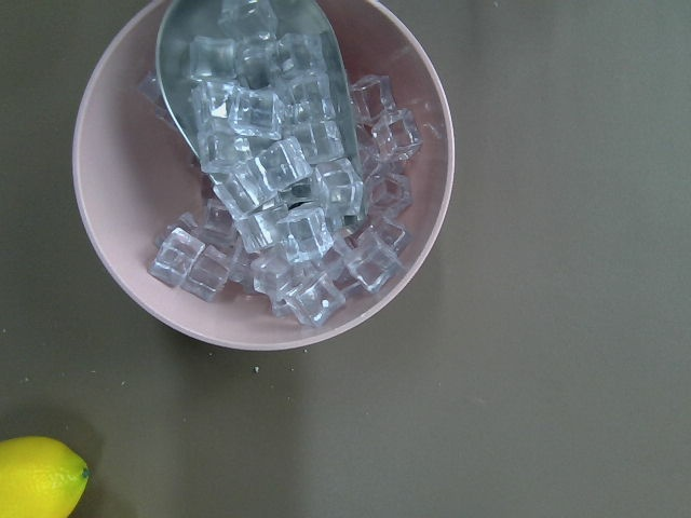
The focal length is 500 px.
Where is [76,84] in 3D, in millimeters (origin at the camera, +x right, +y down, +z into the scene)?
(-199, -127, 366)

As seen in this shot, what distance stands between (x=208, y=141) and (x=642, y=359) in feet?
1.047

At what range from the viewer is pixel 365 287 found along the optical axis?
0.919 ft

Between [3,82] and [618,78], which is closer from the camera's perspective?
[618,78]

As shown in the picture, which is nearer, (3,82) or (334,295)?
(334,295)

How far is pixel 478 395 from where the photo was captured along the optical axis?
35.0 cm

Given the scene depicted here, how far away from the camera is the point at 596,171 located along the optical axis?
34.6 cm

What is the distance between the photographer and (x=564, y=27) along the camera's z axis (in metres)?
0.347

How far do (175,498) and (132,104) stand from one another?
274 millimetres

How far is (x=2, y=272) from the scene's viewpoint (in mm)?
368

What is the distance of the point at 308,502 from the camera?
0.356 meters

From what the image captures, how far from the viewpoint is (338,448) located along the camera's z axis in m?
0.355

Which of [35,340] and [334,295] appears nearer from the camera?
[334,295]

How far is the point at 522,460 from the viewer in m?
0.348

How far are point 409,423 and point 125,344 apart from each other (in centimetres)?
21.3

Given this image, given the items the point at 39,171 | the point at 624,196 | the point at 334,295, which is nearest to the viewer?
the point at 334,295

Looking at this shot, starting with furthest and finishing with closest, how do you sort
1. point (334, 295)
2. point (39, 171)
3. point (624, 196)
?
point (39, 171), point (624, 196), point (334, 295)

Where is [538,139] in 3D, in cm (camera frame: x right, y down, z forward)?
(13.4, -8.2, 34.8)

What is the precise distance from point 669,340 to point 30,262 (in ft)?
1.510

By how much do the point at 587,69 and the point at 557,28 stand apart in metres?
0.036

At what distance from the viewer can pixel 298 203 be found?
28.0cm

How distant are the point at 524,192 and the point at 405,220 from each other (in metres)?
0.103

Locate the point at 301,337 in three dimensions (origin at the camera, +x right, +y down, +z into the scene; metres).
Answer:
(-0.024, 0.043, 0.267)
